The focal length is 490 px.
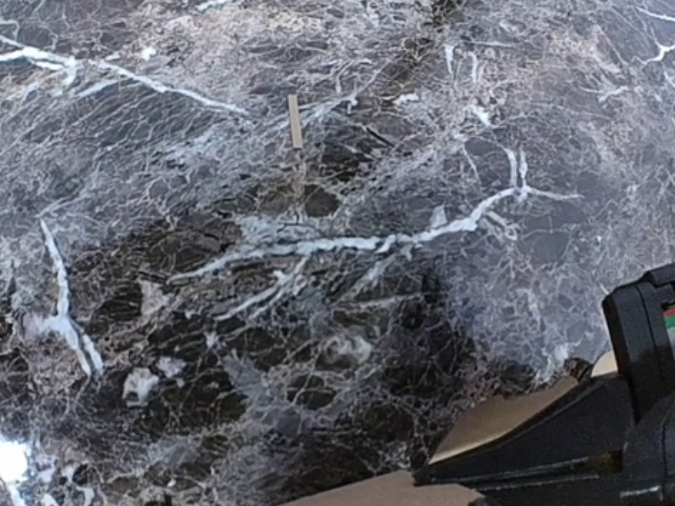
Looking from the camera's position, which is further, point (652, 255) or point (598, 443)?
point (652, 255)

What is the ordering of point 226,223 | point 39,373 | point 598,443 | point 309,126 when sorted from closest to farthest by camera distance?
point 598,443 < point 39,373 < point 226,223 < point 309,126

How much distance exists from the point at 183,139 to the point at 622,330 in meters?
0.192

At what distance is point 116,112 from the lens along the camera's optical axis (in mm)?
209

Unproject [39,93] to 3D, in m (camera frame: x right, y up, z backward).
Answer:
(-0.145, 0.080, -0.201)

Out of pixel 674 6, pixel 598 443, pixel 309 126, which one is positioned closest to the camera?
pixel 598 443

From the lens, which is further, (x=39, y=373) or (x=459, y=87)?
(x=459, y=87)

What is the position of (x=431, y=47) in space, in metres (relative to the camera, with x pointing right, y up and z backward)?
(0.056, 0.121, -0.271)

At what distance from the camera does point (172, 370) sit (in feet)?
0.606

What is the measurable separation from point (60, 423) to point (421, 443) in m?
0.152

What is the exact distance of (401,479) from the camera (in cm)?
16.4

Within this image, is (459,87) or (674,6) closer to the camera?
(459,87)

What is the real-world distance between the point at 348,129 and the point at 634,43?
299 mm

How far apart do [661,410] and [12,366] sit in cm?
21.2

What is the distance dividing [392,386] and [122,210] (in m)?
0.140

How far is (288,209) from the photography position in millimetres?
217

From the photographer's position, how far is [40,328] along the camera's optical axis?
17.4 cm

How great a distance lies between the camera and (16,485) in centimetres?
15.3

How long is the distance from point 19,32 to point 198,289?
0.176 m

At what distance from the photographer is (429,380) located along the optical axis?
21.1 centimetres

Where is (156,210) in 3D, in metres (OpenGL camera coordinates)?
(-0.078, 0.019, -0.201)

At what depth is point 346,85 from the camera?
24.6 cm

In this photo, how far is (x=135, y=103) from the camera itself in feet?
0.698
